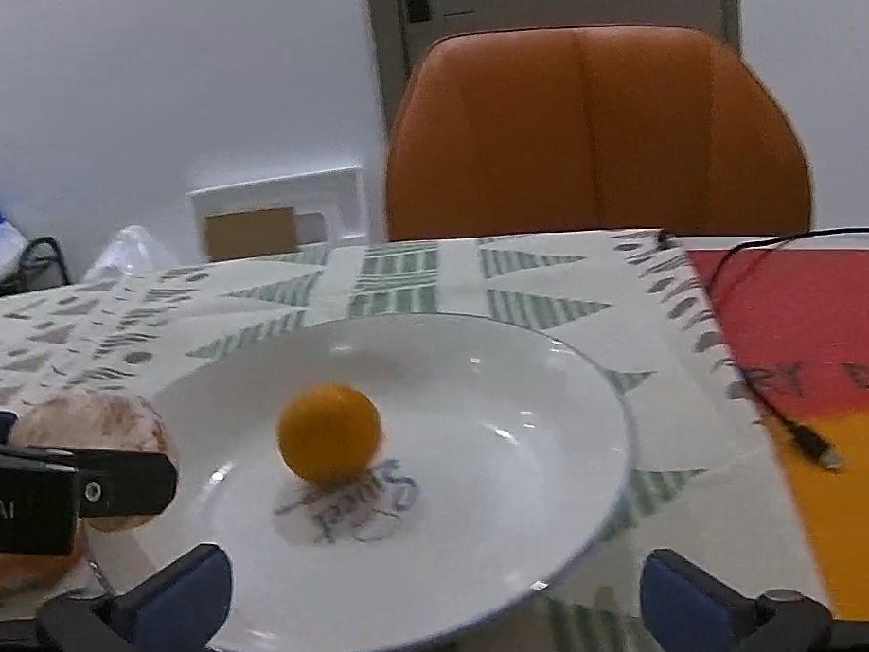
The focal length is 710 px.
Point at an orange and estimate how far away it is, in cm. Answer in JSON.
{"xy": [329, 424], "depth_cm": 27.4}
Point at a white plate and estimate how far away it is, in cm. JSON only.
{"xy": [498, 471], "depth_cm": 28.0}
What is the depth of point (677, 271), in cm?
41.6
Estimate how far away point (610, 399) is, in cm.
25.8
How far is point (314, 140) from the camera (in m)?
1.676
